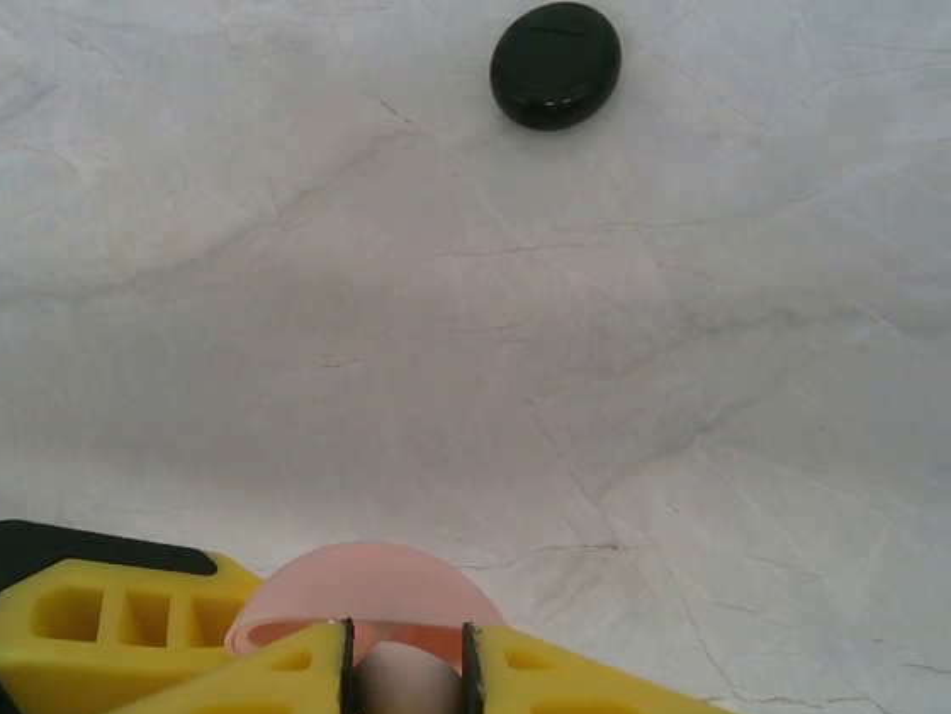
Operator: From the camera's view, compared with the round glossy black puck at column 556, row 60, is the earbud at column 410, row 689 right or left? Return JSON.
Robot: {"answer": "left"}
Operator: So to get the round glossy black puck at column 556, row 60 to the earbud at column 410, row 689, are we moving it closer to the camera or farther from the camera? Return JSON.
Robot: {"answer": "closer"}
Operator: Image-space vertical direction needed to move the earbud at column 410, row 689 onto the round glossy black puck at column 556, row 60: up or down? Return JSON.
Robot: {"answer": "up"}
